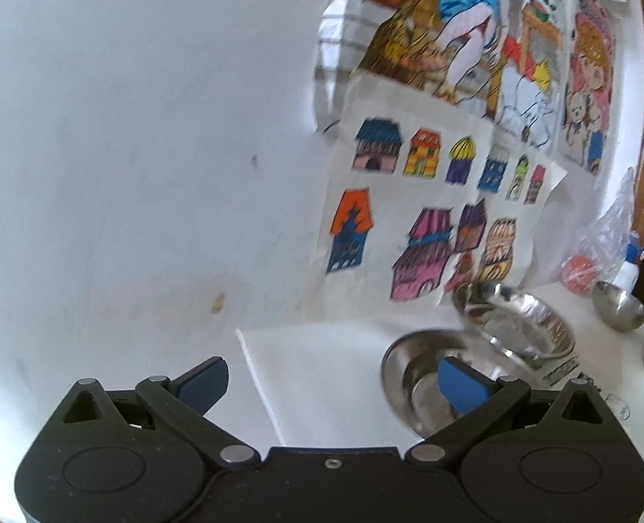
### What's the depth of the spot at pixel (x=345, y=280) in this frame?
31.5 cm

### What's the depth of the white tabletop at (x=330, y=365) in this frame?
26.4 cm

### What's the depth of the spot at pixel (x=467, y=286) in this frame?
36.8 cm

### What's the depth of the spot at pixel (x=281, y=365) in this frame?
25.2 cm

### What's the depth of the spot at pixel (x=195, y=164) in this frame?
21.6 cm

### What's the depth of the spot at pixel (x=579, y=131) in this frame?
39.6 cm

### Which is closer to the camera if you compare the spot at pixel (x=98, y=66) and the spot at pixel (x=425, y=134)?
the spot at pixel (x=98, y=66)

